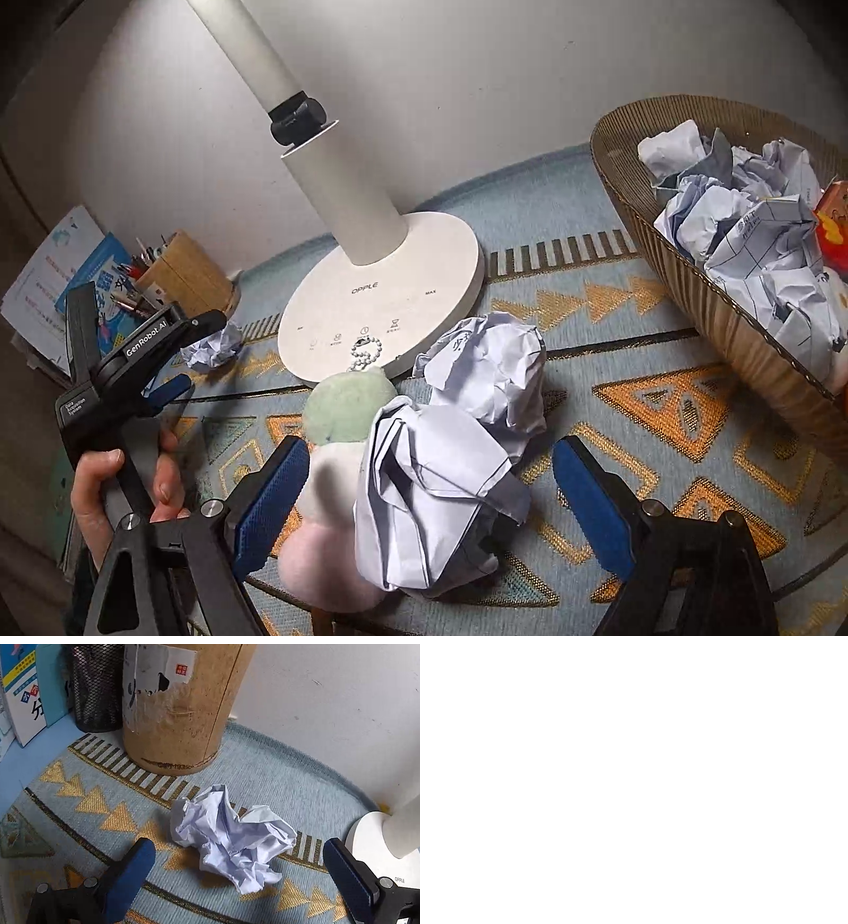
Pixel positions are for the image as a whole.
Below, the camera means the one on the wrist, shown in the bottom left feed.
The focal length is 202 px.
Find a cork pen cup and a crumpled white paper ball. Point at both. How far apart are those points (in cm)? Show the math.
Cork pen cup: at (181, 699), depth ≈ 10.9 cm
Crumpled white paper ball: at (233, 840), depth ≈ 10.6 cm
Difference in the image plane ≈ 8.6 cm
Depth difference = 10.9 − 10.6 = 0.3 cm
Straight-line distance = √(difference in the image plane² + depth difference²) = √(8.6² + 0.3²) = 8.6 cm
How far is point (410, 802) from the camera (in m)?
0.148
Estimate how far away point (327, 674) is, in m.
0.149
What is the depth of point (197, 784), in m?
0.163
